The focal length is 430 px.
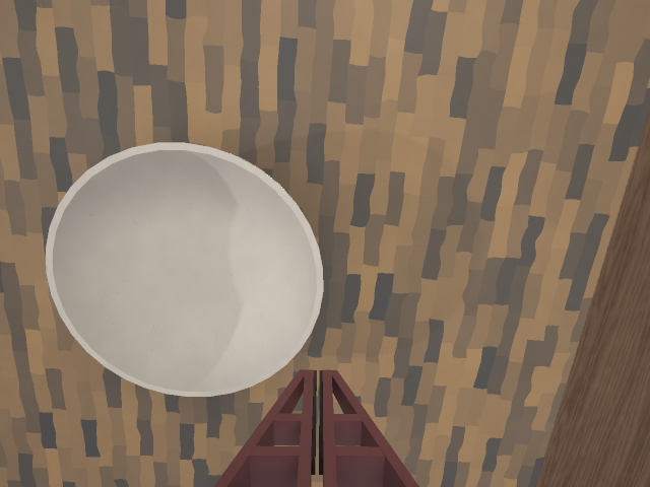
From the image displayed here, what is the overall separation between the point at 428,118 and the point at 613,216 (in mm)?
114

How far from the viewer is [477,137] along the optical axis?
21.4cm

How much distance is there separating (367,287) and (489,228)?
7.2 cm

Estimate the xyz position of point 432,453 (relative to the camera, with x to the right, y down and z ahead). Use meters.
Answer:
(0.068, 0.134, 0.275)

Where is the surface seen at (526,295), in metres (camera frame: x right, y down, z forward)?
(0.113, 0.029, 0.241)

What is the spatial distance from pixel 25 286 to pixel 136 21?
151 mm

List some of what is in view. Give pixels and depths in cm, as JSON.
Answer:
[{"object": "bowl", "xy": [184, 269], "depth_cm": 22.8}]

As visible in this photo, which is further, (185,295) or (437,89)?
(185,295)

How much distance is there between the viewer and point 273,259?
0.226 m

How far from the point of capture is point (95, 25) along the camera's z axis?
195mm

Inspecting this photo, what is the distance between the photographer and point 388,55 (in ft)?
0.660

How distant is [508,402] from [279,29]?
0.245 metres

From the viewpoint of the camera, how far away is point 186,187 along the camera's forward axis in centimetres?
21.2

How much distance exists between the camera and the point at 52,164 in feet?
0.702

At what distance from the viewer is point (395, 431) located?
26.9 cm

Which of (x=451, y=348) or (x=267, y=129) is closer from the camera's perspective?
(x=267, y=129)

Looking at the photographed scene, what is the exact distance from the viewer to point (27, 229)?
22.4 cm

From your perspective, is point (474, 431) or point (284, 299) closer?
point (284, 299)
